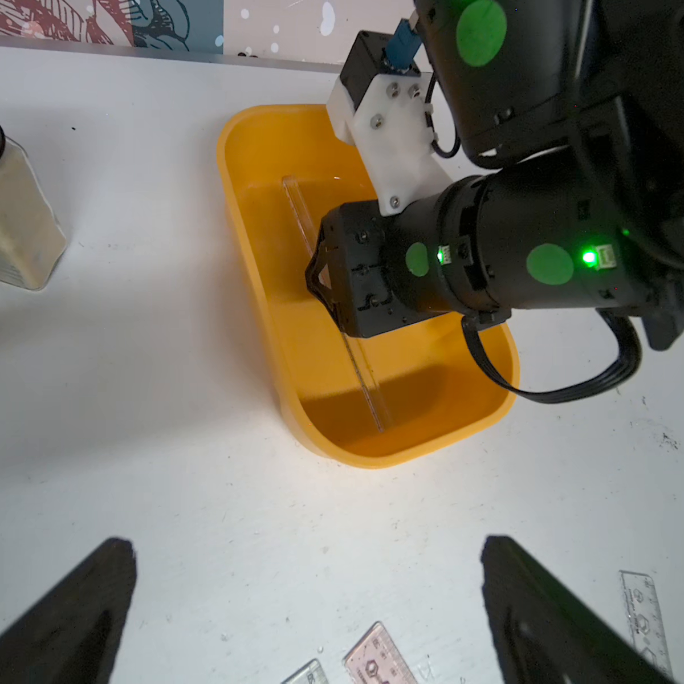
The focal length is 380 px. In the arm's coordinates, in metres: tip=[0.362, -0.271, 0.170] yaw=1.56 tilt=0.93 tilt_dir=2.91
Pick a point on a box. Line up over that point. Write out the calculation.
Box: pixel (254, 285)
Going straight down, the gripper lands at: (237, 532)
Error right in the image ≈ -0.007 m (as if seen from straight overhead; perspective puts the point's pixel right of the landing spot)
Error up in the image ≈ 0.122 m
Image right, in the arm's axes = (cos(yaw), sin(yaw)) = (cos(1.56), sin(1.56)) = (0.011, 1.000)
Image up, in the arm's axes = (-sin(yaw), cos(yaw)) = (-1.000, 0.011)
Move = error right × image right + error up × image up = -0.007 × (0.011, 1.000) + 0.122 × (-1.000, 0.011) = (-0.122, -0.006) m
New position = tip + move = (0.362, -0.271) + (-0.122, -0.006) = (0.240, -0.277) m
Distance to move = √((-0.122)² + (-0.006)²) = 0.122 m
Lined up before moving (within 0.02 m)? 0.122 ≥ 0.02, so no
